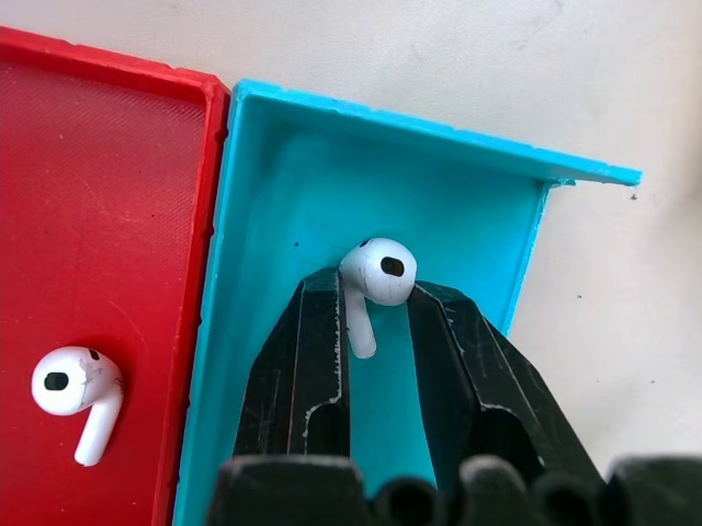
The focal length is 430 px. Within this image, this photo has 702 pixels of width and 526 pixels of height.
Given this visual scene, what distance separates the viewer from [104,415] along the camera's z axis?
104 mm

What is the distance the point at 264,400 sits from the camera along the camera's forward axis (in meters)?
0.06

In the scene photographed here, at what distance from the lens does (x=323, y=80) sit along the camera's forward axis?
0.10 m

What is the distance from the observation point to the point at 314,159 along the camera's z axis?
0.10 meters

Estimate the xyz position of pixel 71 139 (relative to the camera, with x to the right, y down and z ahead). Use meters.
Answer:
(-0.061, -0.027, 0.095)

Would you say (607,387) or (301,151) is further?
(607,387)

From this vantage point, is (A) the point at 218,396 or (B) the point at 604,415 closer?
(A) the point at 218,396

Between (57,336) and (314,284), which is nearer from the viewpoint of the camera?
(314,284)

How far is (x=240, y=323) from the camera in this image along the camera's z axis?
0.10 m

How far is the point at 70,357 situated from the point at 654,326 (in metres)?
0.15

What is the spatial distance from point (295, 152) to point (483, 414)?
69 mm

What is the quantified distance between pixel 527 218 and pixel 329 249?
0.05 meters

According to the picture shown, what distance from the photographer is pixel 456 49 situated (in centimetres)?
10.3

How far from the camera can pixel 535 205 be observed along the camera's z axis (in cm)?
10.9

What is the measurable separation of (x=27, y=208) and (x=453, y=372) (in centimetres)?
9.9

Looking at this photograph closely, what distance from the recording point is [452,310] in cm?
7.9

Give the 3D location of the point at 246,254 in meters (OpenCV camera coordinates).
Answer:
(-0.023, -0.001, 0.098)

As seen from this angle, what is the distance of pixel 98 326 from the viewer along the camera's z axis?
0.10 m

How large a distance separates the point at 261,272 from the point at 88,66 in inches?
2.12

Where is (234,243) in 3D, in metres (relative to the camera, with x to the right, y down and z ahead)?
(-0.023, -0.004, 0.089)

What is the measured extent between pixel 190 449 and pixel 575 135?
117 mm
